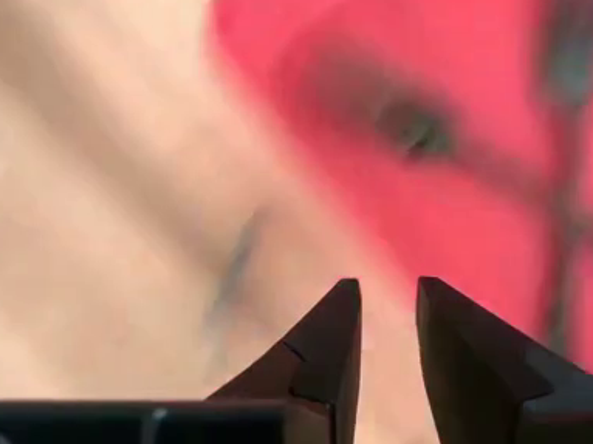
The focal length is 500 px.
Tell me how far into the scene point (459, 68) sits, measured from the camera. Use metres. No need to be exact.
0.20 m.
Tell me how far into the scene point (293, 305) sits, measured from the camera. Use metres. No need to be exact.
0.22 m.
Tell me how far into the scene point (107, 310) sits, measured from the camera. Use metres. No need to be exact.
0.22 m.
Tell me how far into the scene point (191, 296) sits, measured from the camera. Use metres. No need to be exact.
0.22 m.
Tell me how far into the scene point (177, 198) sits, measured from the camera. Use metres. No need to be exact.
0.21 m.
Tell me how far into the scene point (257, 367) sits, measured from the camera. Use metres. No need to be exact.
0.07 m.
